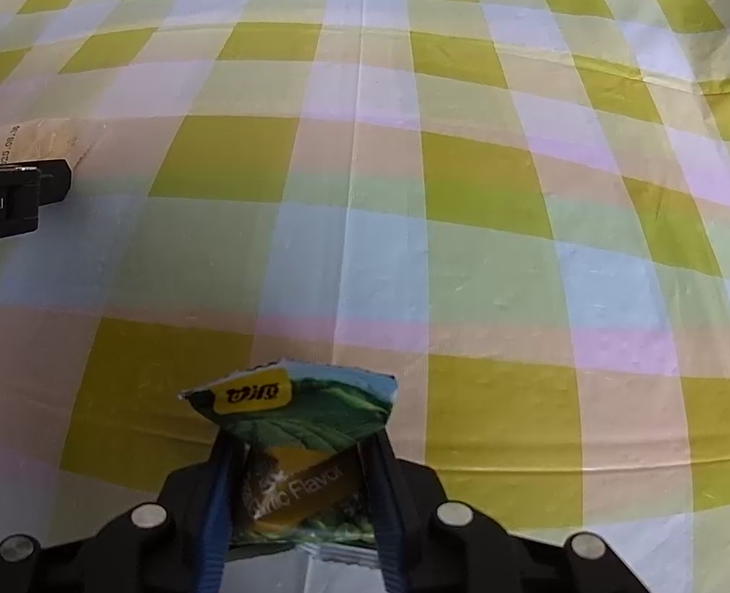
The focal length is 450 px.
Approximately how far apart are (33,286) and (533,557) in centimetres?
18.5

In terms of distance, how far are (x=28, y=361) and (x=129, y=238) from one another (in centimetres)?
6.2

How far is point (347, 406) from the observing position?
101mm

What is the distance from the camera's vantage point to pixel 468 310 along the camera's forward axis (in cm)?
15.6

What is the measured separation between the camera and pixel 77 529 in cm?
10.2

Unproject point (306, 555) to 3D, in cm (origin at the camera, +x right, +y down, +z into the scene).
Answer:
(-1.5, 7.2, 11.0)

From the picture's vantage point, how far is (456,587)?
0.065m

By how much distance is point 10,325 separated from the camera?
132mm

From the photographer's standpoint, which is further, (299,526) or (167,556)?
(299,526)

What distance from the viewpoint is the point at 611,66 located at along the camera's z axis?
0.830 feet

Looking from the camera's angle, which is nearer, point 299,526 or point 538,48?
point 299,526

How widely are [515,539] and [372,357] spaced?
78 mm

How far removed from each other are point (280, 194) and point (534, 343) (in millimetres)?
112

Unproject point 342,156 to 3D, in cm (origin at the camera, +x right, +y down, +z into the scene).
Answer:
(-0.9, -6.1, 18.9)

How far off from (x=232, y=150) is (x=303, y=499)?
150 millimetres

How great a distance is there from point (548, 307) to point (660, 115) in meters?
0.196

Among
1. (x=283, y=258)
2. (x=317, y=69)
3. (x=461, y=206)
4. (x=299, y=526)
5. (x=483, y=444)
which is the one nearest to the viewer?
(x=299, y=526)

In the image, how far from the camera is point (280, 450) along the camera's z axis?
3.80 inches

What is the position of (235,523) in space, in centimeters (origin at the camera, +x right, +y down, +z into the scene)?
(-2.9, 5.2, 9.1)

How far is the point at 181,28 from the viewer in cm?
24.6

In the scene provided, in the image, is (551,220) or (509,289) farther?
(551,220)

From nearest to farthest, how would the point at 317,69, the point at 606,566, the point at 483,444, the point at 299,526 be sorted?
the point at 606,566 < the point at 299,526 < the point at 483,444 < the point at 317,69

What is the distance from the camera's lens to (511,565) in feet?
0.211
